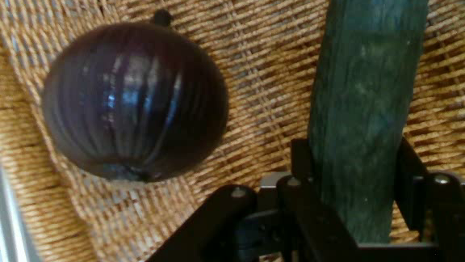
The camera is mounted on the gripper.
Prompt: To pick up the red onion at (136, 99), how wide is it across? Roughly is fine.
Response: 0.08 m

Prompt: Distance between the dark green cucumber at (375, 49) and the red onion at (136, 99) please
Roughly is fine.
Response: 0.09 m

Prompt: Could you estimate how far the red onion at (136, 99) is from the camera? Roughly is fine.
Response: 0.19 m

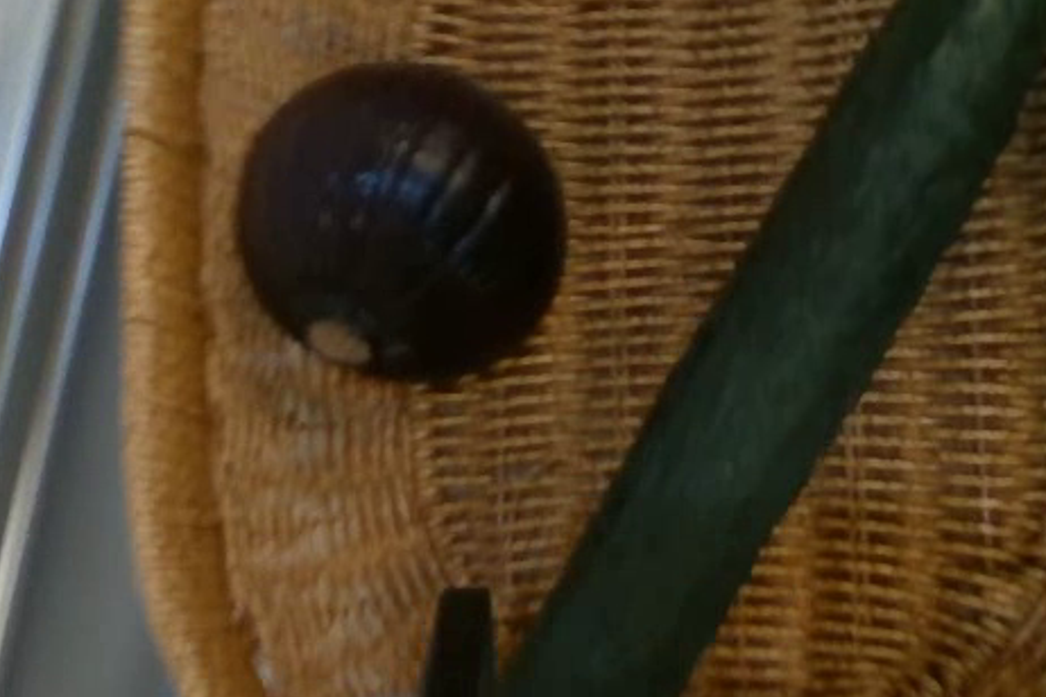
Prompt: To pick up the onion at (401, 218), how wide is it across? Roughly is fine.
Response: 0.08 m

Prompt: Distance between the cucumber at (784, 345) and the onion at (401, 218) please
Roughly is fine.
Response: 0.09 m

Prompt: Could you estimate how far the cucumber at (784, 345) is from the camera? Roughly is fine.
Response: 0.29 m

